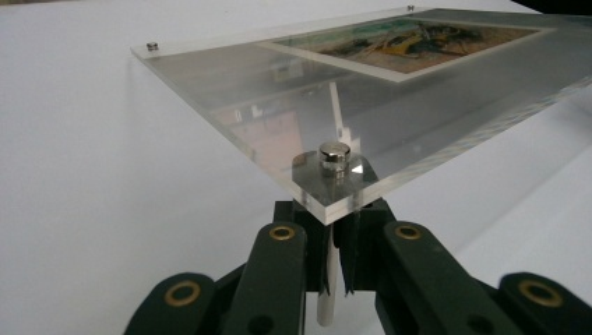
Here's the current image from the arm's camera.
- In this picture, how far from the camera is the spot at pixel (541, 130)? (Unit: cm)
- 23.7 cm
- For this image, determine the depth of the spot at pixel (157, 159). (Unit: cm)
- 17.0 cm
- quick check: the spot at pixel (104, 38) or the spot at pixel (451, 251) closer to cam?
- The spot at pixel (451, 251)
- distance camera the spot at pixel (217, 272)
(Unit: cm)
- 13.0 cm
- Need depth of the spot at pixel (235, 212) from the camera. (Unit: cm)
- 15.2 cm
- Taking depth into account, what's the distance between the spot at pixel (541, 130) and the spot at pixel (451, 251)? (Unit: cm)
- 15.9 cm
